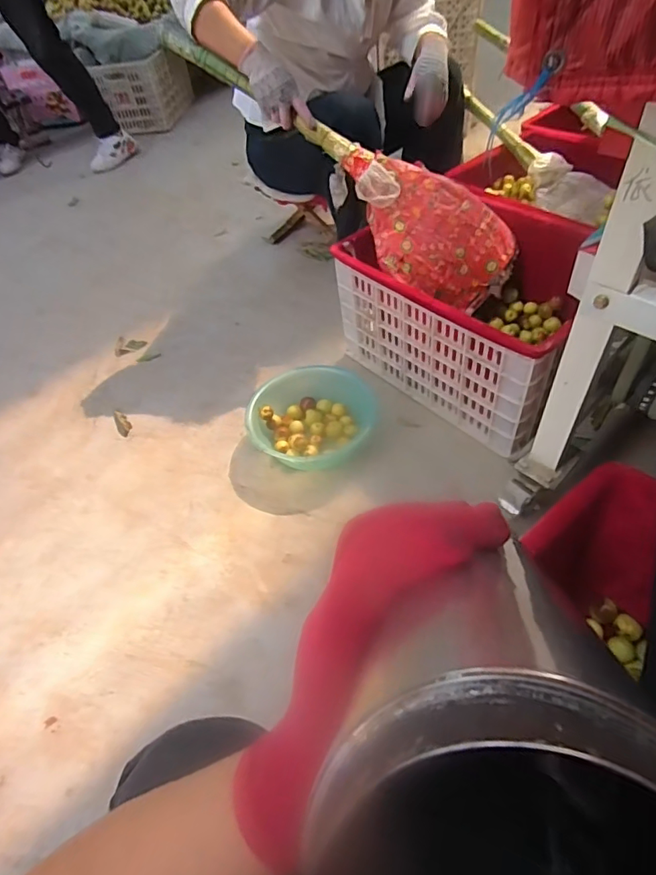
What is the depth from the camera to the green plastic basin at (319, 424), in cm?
107.2
